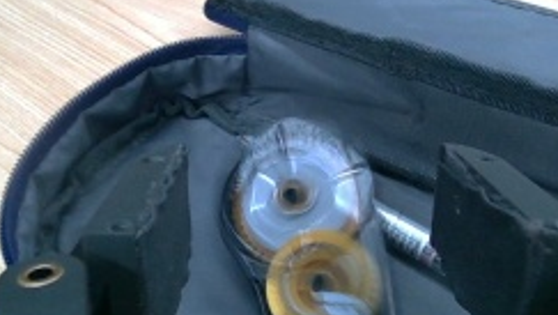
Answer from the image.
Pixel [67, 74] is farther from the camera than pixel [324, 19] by 72 mm.
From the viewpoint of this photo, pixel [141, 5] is 274 mm away.
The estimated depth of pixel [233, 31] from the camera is 205 mm.
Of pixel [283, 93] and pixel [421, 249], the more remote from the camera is pixel [283, 93].
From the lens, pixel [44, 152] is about 159 mm away.
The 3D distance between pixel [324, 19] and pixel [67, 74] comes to 141 mm.
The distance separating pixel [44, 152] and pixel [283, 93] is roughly 89 mm.
